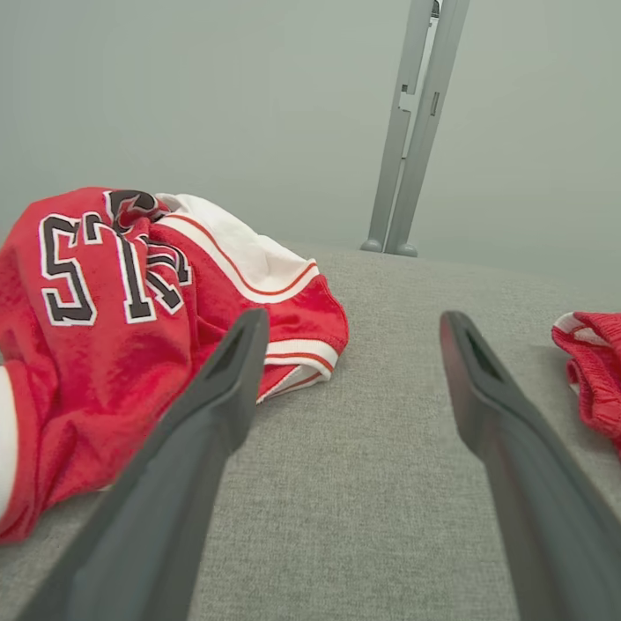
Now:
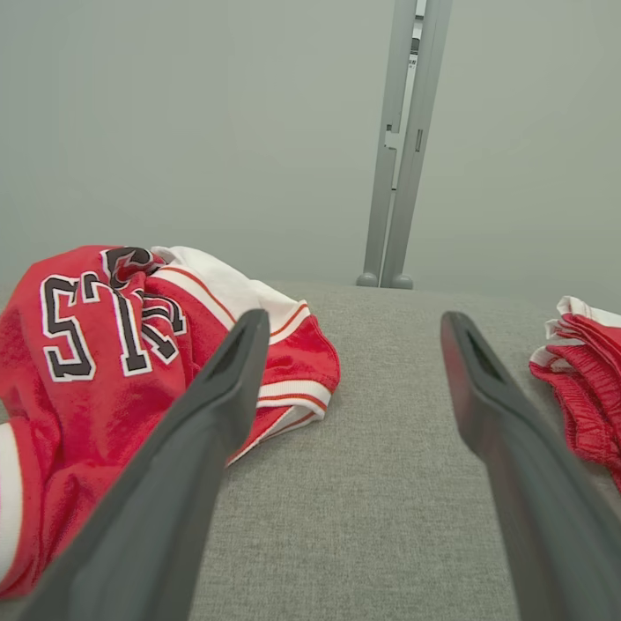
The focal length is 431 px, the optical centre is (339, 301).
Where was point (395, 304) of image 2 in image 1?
[402, 270]
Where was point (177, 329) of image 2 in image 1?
[182, 280]
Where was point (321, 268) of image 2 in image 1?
[326, 232]
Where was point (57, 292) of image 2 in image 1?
[57, 233]
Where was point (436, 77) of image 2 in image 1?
[458, 37]
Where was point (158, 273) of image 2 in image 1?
[163, 220]
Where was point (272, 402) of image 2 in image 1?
[279, 359]
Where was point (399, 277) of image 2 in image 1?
[404, 245]
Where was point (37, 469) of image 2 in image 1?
[33, 414]
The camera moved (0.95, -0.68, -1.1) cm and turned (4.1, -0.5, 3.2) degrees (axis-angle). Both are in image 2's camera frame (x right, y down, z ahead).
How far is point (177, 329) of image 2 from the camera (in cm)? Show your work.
Same point in image 1: (182, 280)
Lens distortion: small
With the camera's turn undone = (182, 280) rotated by (-4.1, 0.5, -3.2) degrees = (186, 320)
Shift in x = 186 - 177 = 9 px, too small to triangulate
Depth ≈ 26.4 cm
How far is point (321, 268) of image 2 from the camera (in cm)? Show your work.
Same point in image 1: (326, 232)
Lens distortion: small
With the camera's turn undone = (326, 232) rotated by (-4.1, 0.5, -3.2) degrees = (327, 264)
Shift in x = 327 - 321 = 6 px, too small to triangulate
Depth ≈ 80.6 cm
